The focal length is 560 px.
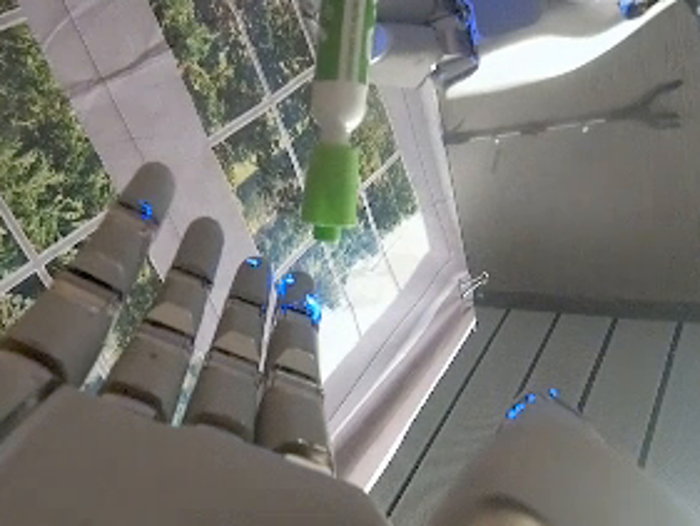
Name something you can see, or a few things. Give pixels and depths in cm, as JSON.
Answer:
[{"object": "marker", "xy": [335, 68], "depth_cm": 17.8}]

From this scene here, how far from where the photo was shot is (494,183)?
8.558ft

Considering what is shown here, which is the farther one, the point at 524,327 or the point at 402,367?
the point at 524,327

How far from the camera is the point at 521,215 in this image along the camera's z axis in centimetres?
260.5

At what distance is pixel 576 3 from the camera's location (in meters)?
0.23

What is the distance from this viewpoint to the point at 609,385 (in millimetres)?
2185

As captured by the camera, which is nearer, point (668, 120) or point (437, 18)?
point (437, 18)

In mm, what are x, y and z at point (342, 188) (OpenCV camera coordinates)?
(-4, -21, 179)

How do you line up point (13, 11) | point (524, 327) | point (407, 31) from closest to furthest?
point (407, 31), point (13, 11), point (524, 327)

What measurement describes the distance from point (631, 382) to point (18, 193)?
217.5 cm

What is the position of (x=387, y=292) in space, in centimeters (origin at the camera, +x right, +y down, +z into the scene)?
(6.4, 5.6, 108.2)

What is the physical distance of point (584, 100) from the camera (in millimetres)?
2265

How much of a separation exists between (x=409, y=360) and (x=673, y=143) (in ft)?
5.01

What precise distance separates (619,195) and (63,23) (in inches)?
87.26

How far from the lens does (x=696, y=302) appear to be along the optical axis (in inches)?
93.56

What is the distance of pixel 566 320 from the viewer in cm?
252.7

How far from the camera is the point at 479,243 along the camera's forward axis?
278.8 cm

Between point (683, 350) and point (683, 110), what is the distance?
782mm
